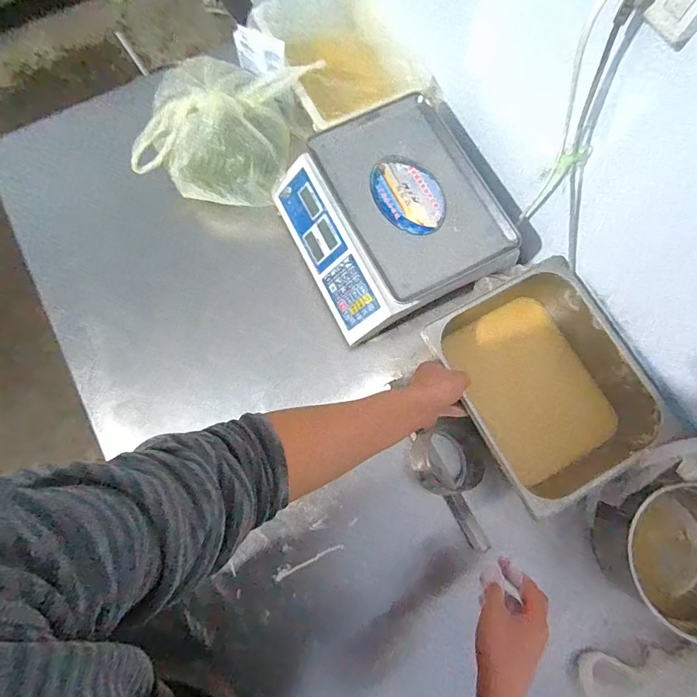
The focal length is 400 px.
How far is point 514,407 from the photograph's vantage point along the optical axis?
70.2 cm

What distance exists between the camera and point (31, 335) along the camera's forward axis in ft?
4.956

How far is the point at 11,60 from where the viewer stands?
6.109ft

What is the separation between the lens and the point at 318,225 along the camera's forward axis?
704 millimetres

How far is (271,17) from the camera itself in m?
0.761

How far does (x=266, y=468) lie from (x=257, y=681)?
0.431 metres

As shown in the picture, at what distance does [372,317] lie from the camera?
660 mm

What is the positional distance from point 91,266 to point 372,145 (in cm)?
56.1

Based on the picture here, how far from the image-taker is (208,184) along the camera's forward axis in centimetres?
71.2

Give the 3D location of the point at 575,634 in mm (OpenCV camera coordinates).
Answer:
(350, 440, 620)

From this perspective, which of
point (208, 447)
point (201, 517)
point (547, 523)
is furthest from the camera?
point (547, 523)

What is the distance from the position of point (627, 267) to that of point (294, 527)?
652mm

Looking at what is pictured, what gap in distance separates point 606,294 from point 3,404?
1.924 m

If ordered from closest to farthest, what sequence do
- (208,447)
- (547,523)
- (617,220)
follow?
(208,447)
(617,220)
(547,523)

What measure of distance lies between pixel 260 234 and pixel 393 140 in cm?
29.4

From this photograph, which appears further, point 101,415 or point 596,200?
point 101,415

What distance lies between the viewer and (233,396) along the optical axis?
2.328ft

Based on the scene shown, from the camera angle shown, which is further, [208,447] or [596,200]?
[596,200]

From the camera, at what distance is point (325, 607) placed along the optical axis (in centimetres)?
63.3

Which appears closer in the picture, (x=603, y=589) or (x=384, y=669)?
(x=603, y=589)

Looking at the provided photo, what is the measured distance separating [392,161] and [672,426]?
1.968 ft

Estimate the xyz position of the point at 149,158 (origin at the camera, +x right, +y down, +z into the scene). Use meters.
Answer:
(-0.357, -0.340, 0.720)

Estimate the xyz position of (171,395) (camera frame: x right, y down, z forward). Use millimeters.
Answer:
(-314, 83, 716)
